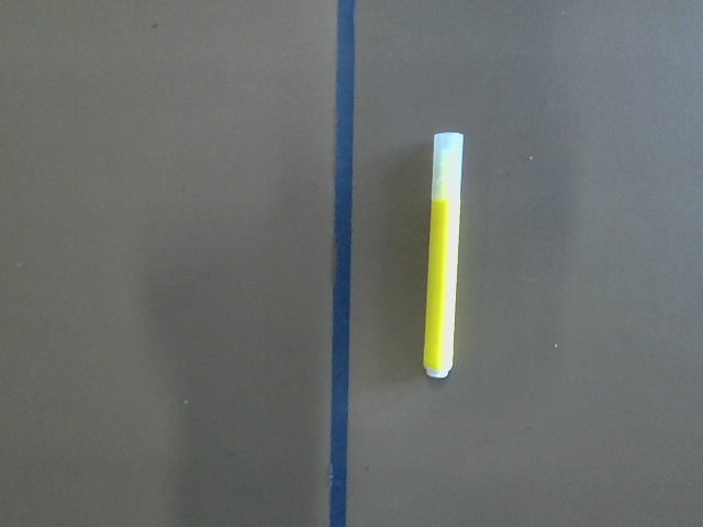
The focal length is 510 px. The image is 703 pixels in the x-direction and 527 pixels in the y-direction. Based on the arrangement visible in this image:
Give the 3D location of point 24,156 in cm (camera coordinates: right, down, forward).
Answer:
(-19.4, -6.3, 30.0)

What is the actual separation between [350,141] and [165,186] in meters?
0.111

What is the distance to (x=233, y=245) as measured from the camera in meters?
0.295

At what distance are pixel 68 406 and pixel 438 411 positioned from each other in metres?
0.226

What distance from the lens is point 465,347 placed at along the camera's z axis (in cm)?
29.0

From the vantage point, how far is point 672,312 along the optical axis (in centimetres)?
27.9

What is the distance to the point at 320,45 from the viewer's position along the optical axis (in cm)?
28.1

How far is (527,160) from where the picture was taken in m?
0.278

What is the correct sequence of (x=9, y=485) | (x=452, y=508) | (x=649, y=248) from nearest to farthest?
1. (x=649, y=248)
2. (x=452, y=508)
3. (x=9, y=485)

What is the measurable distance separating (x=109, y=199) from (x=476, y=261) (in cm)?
21.6

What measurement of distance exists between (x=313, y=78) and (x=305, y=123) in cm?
2.5

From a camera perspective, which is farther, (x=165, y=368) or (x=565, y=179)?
(x=165, y=368)

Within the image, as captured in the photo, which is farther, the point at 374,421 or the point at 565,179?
the point at 374,421

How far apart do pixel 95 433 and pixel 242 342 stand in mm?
111

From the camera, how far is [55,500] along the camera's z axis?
0.319 metres

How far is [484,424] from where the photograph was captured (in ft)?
0.962

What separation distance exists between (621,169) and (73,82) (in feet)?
1.026

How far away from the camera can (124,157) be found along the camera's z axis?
0.296 metres

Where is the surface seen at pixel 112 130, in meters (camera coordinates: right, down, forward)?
(-0.139, -0.077, 0.295)

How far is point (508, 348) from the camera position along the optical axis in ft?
0.946

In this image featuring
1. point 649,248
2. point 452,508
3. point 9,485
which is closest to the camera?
point 649,248

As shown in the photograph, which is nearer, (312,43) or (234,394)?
(312,43)

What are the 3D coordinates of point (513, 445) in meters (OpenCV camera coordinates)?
(0.093, 0.106, 0.293)
